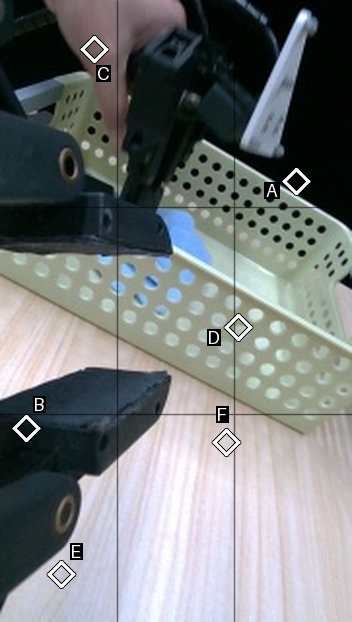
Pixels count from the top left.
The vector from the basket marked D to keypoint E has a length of fifteen centimetres.
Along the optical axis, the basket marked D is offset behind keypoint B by seventeen centimetres.
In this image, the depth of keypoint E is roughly eighteen centimetres.
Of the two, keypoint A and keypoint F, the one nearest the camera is keypoint F.
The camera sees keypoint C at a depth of twenty-four centimetres.
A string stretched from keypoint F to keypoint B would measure twenty centimetres.
